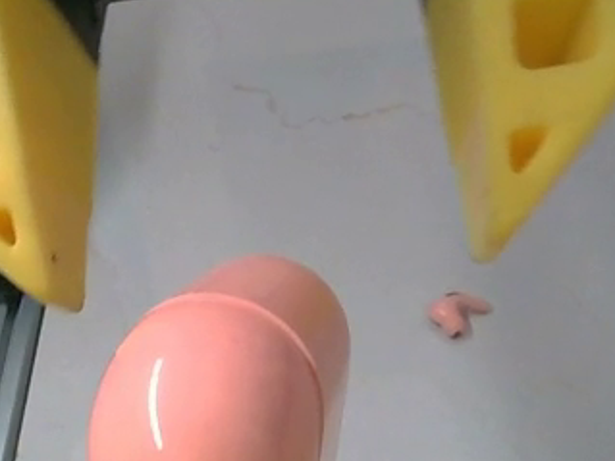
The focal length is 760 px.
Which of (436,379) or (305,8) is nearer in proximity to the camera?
(436,379)

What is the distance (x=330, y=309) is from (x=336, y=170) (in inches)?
16.78

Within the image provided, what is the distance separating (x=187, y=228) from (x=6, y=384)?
0.149 meters

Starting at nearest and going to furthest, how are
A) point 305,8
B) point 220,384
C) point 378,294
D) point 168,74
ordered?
1. point 220,384
2. point 378,294
3. point 168,74
4. point 305,8

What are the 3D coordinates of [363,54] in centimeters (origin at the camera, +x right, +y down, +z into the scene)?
(3.9, -13.0, 59.4)

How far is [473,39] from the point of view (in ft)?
0.344

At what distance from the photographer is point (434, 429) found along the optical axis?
37.3 cm

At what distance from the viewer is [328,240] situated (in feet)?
1.521

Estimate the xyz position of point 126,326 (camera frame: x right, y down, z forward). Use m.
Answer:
(-0.105, 0.056, 0.427)

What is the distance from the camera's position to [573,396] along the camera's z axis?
1.254ft

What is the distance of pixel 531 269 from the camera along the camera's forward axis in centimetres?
43.9

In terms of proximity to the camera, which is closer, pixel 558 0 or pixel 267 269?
pixel 267 269

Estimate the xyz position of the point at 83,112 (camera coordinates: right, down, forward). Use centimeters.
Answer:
(-4.0, -2.1, 13.5)

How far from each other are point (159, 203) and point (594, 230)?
10.30 inches

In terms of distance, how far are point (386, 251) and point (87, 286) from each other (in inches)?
7.11

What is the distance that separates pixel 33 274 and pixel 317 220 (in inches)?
14.43

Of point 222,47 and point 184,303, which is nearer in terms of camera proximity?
point 184,303

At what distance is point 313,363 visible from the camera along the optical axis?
72 millimetres

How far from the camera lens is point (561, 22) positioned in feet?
0.351

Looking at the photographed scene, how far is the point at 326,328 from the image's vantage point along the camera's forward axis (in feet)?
0.261

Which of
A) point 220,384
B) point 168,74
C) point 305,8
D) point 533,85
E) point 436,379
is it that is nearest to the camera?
point 220,384

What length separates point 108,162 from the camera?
1.739 feet

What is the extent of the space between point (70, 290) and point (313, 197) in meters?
0.374
